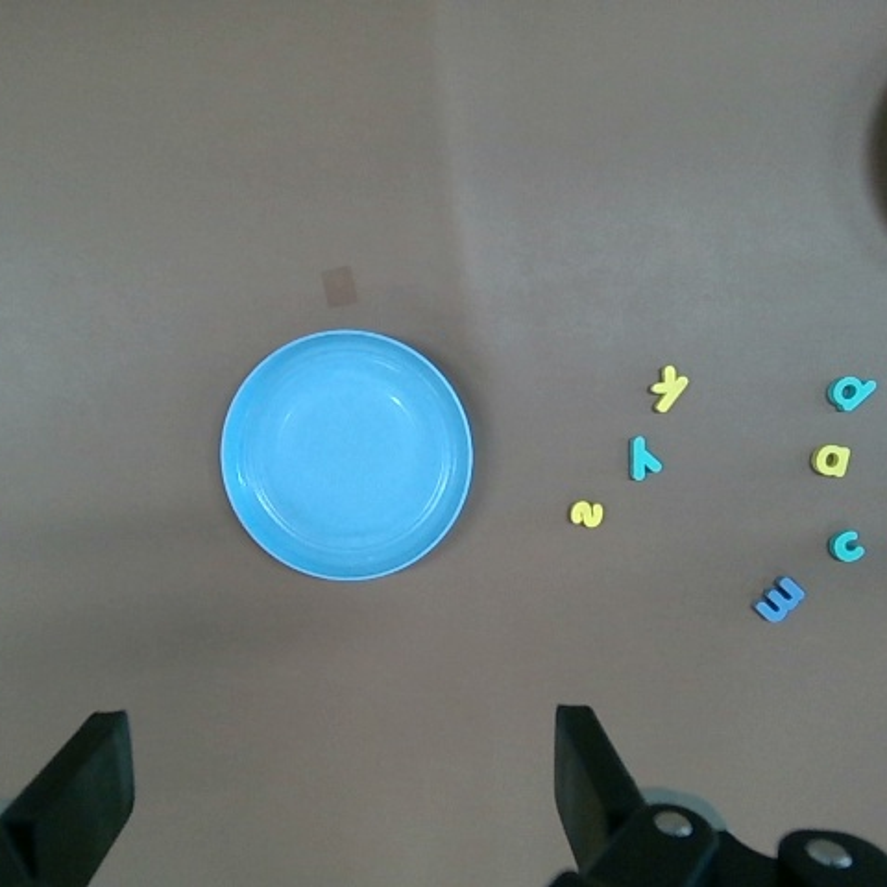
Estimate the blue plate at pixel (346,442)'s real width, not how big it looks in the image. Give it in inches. about 7.8 inches
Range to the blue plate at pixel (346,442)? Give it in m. about 0.578 metres
